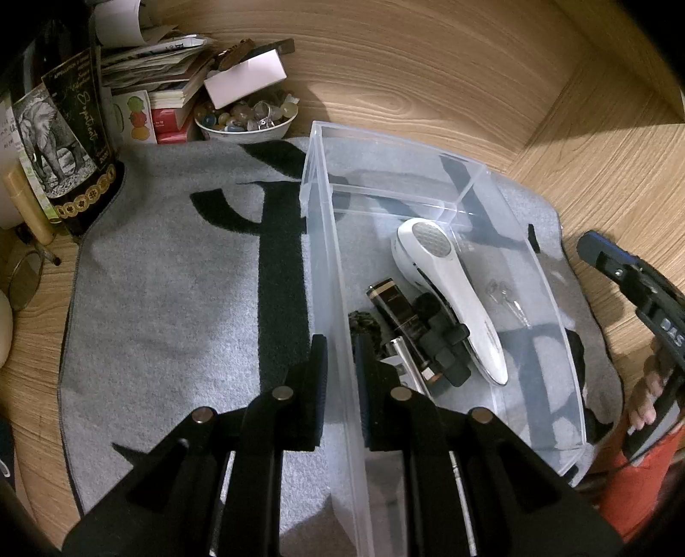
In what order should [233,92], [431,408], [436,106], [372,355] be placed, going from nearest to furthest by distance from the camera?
[431,408]
[372,355]
[233,92]
[436,106]

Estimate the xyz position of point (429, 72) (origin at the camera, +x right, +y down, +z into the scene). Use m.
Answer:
(0.112, -0.265, 0.250)

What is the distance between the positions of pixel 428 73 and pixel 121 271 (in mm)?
393

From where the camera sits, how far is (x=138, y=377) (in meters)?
0.120

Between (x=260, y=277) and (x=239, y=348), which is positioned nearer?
(x=239, y=348)

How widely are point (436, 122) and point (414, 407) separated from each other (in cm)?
38.8

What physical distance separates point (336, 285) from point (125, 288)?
0.156 m

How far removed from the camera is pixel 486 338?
0.168m

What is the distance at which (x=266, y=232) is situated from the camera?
19.5cm

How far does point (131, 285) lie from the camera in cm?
14.4

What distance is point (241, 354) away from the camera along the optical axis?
0.148 metres

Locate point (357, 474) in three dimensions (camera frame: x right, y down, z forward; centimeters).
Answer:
(0.5, 7.0, 7.5)

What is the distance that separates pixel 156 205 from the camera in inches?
6.92

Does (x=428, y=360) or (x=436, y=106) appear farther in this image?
(x=436, y=106)

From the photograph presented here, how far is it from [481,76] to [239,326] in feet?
1.372

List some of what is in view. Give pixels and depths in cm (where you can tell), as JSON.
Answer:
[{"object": "dark bottle", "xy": [73, 142]}, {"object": "silver bar", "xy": [407, 360], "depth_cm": 15.2}, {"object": "clear plastic bin", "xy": [326, 266]}, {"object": "grey mat", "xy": [171, 279], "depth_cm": 15.6}]

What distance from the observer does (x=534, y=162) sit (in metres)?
0.347

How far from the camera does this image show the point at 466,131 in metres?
0.339
